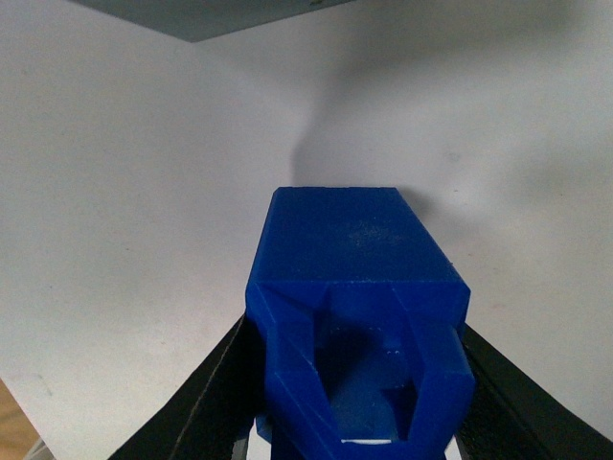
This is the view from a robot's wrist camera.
From where this photo was taken, how far away is the spot at 463,235 in cm? No need to be exact. Tell me briefly.
Answer: The camera depth at the spot at 463,235 is 16 centimeters.
Quick one: depth of the spot at 415,351 in cm? No need to be exact. Use a full sentence.
Answer: The picture puts the spot at 415,351 at a depth of 7 centimeters.
distance from the spot at 415,351 to the spot at 141,409 in cm? No need to be exact. Use a full sentence.
Answer: The direct distance between the spot at 415,351 and the spot at 141,409 works out to 17 centimeters.
What is the depth value of the spot at 563,233 in cm? No need to be exact. Use a full sentence.
Answer: The distance between the lens and the spot at 563,233 is 16 centimeters.
The spot at 141,409 is how far from the camera in cm? No need to be exact. Use a full sentence.
Answer: The estimated depth of the spot at 141,409 from the camera is 19 centimeters.
Need to know the nearer one: the spot at 143,405 or the spot at 420,78. Use a full sentence.
Answer: Checking the spot at 143,405 against the spot at 420,78, the one with less depth is the spot at 420,78.
Along the viewing direction, how far away is the spot at 112,172 in cm? No need to be exact. Use a full sentence.
Answer: The distance between the lens and the spot at 112,172 is 15 centimeters.
